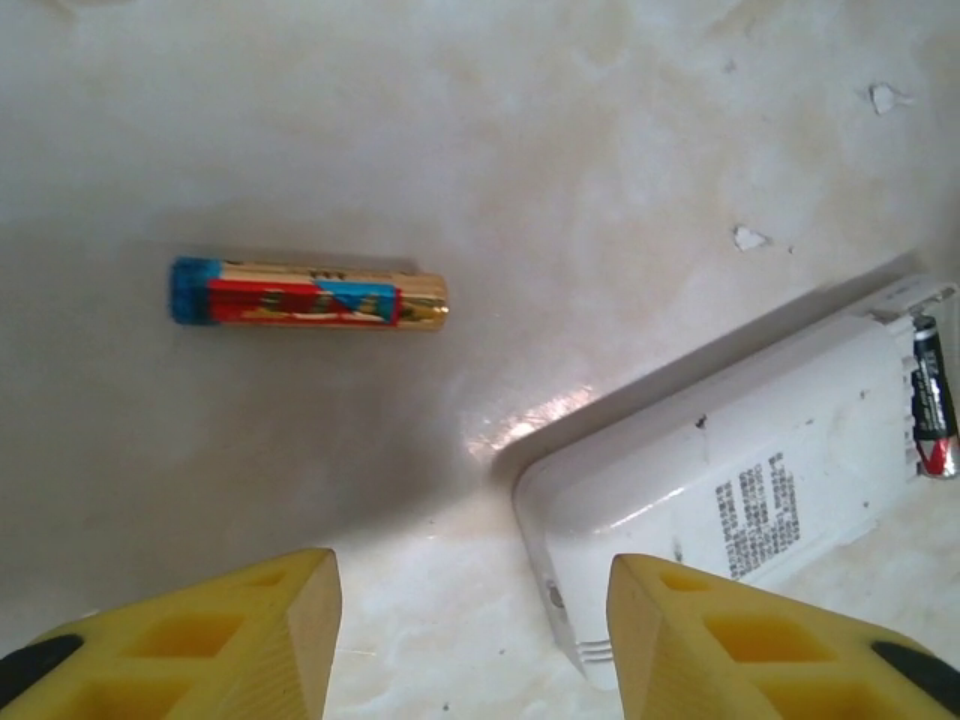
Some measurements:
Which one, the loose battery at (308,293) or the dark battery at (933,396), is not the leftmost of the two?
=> The dark battery.
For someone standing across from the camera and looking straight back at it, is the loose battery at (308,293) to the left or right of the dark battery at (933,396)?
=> Right.
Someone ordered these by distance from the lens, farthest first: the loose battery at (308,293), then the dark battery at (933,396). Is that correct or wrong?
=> Wrong.
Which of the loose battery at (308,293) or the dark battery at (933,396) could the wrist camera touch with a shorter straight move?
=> The loose battery.
